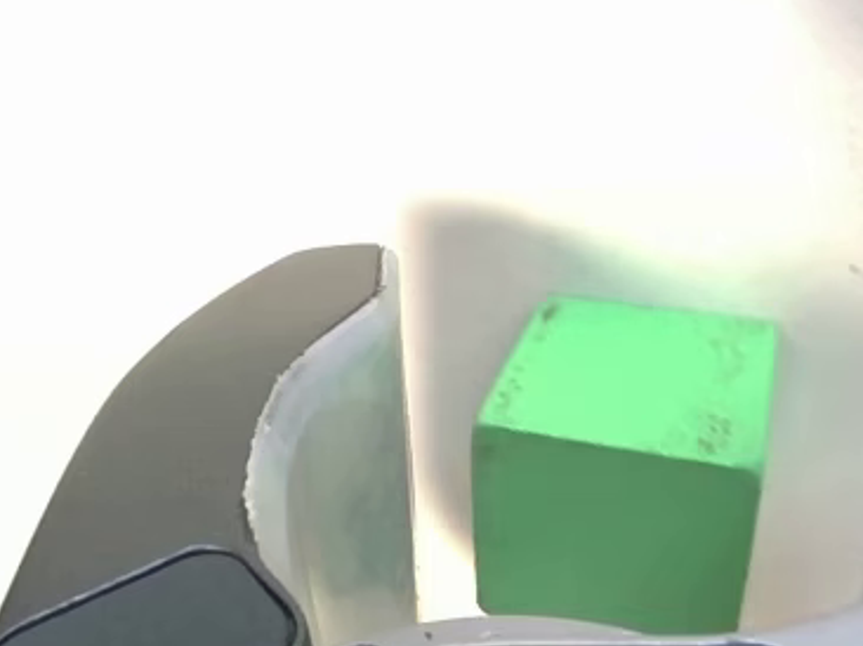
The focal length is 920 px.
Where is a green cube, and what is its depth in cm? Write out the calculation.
Location: (618, 446)
Edge pixels: (471, 446), (759, 483)
Size in pixels = √((759 - 471)² + (483 - 446)²) = 290 px
True size ≈ 4.0 cm
Distance from the camera = focal length × true size / size in pixels = 920 × 4.0 / 290 = 12.7 cm
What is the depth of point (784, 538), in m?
0.171
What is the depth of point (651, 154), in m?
0.146
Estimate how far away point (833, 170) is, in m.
0.137
